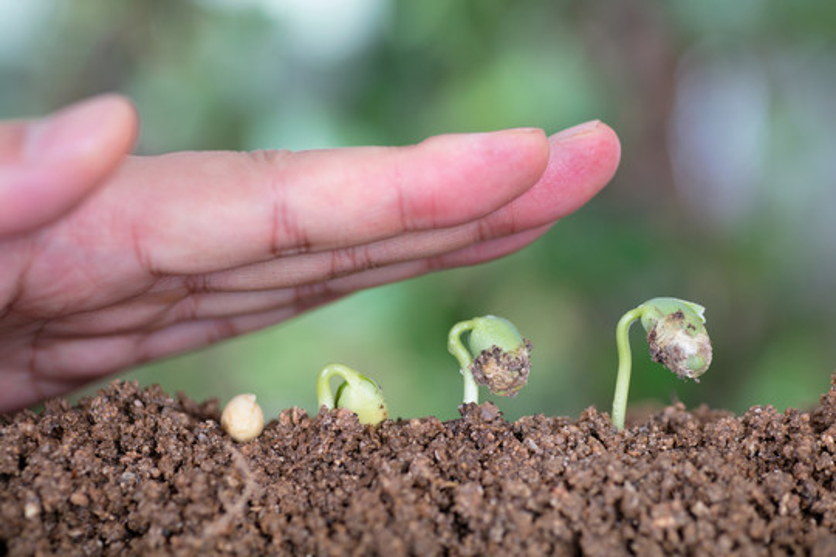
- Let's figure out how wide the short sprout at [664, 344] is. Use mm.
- That'd be about 17 millimeters.
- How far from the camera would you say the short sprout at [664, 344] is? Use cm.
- The camera is 19.1 centimeters from the short sprout at [664, 344].
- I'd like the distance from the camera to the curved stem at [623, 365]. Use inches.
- The depth is 7.9 inches.
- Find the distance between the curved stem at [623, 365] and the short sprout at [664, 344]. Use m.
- About 0.011 meters apart.
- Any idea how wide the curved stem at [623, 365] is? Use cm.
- Around 0.2 centimeters, I'd say.
